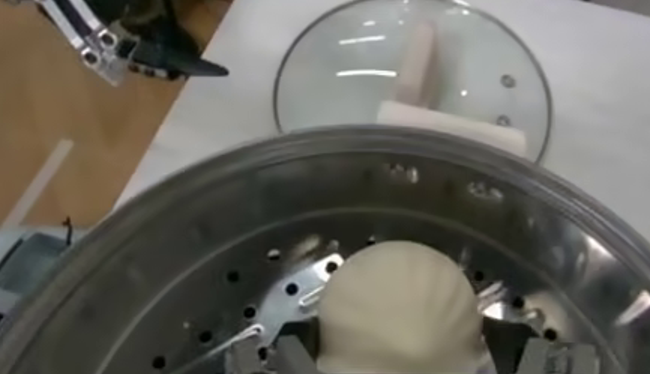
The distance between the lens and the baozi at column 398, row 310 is nine inches.
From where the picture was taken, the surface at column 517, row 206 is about nine inches away.
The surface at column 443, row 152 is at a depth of nine inches.
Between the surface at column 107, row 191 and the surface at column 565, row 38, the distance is forty-seven inches.
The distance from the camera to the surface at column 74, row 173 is fifty-five inches.
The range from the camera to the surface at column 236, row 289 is eleven inches.
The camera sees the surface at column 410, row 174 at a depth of ten inches.
